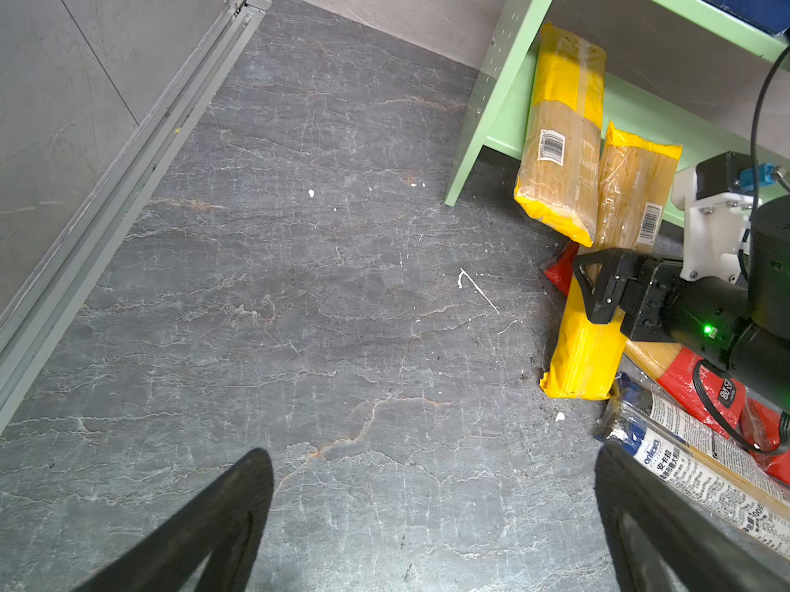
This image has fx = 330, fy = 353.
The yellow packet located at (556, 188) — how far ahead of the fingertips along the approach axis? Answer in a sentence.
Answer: The yellow packet located at (556, 188) lies ahead of the gripper tips, along the gripper axis, by 23.0 cm.
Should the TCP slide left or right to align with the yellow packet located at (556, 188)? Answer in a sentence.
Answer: Relative to the end effector, the yellow packet located at (556, 188) falls on the right.
